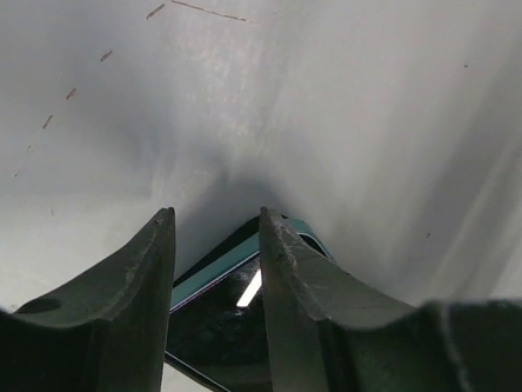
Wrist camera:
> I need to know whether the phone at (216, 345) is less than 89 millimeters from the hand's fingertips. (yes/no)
yes
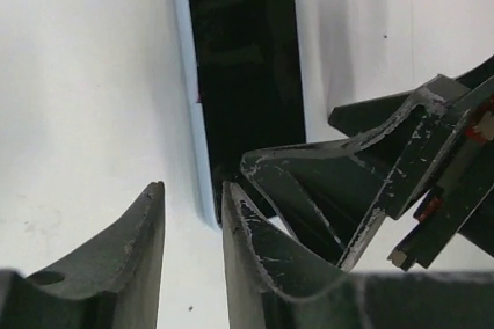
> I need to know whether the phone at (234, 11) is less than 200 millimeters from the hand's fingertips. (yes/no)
yes
